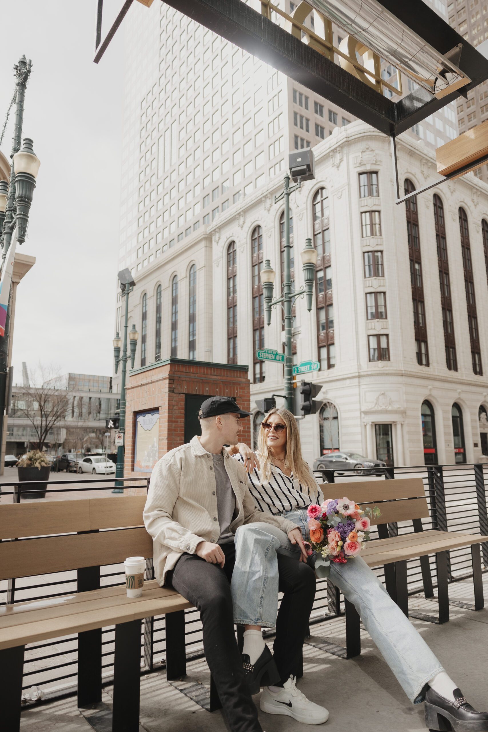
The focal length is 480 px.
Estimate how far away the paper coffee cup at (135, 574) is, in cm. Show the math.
Endpoints: (134, 556), (134, 597)
Physical size: about 24.2 cm
Apparent size = 597 - 556 = 41 px
Distance = focal length * physical size / apparent size = 480 * 24.2 / 41 = 283.3 cm
